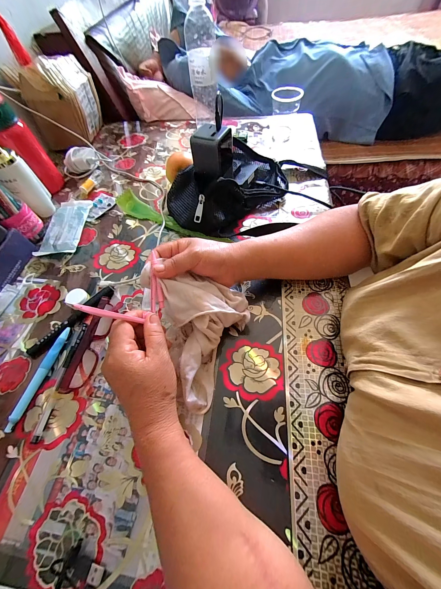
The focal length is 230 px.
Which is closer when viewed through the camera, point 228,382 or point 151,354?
point 151,354

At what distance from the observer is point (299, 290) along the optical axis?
341 millimetres

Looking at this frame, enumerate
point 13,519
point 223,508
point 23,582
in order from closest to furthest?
point 223,508
point 23,582
point 13,519

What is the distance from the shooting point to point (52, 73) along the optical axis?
1.562ft

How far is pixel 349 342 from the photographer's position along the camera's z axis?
0.827ft

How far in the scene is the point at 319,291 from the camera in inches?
13.31

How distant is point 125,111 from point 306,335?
82.4 cm

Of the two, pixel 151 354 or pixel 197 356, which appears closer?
pixel 151 354

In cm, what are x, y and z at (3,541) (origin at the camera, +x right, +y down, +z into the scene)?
(-21.2, 24.1, 22.2)

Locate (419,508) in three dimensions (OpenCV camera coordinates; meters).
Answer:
(0.119, 0.128, 0.136)

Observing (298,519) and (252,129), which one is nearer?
(298,519)

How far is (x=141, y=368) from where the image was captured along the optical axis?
0.213 m

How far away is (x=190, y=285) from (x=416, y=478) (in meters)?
0.243

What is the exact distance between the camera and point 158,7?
916 mm

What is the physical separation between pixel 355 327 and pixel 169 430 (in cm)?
22.0

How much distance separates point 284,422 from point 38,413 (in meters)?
0.296

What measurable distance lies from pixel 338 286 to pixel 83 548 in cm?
41.3

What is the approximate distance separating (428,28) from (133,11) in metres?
1.881

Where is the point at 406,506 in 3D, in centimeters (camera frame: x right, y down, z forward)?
(11.6, 13.3, 14.2)

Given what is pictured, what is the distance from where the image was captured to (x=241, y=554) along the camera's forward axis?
6.53 inches

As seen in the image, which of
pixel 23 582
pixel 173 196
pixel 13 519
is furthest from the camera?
pixel 173 196

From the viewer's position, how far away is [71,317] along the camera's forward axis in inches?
13.20

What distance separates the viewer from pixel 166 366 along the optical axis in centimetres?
22.5
